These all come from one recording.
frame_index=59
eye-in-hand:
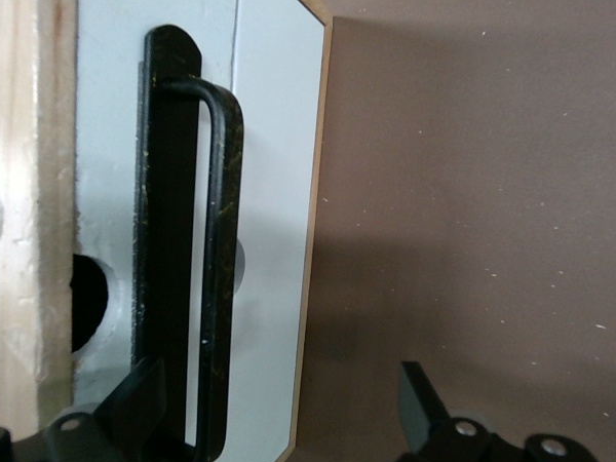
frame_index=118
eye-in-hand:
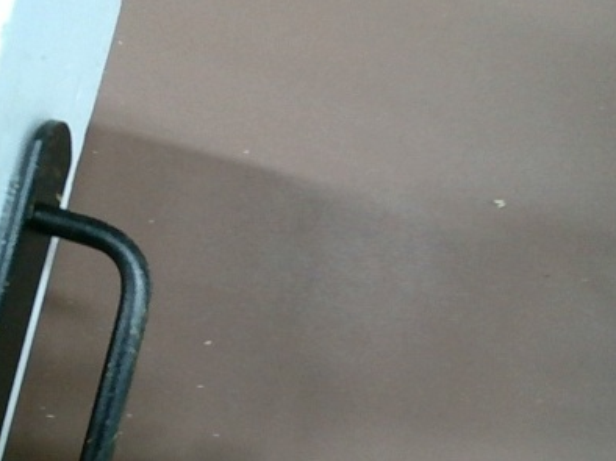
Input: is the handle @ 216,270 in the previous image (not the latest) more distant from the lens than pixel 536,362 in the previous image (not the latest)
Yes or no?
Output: No.
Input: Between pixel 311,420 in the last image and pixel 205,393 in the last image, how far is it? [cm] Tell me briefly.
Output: About 5.4 cm, straight-line.
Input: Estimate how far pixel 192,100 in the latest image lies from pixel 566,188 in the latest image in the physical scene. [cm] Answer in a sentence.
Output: That's roughly 19.9 cm.
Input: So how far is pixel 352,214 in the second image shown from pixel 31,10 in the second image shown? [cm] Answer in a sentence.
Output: The distance is about 19.8 cm.
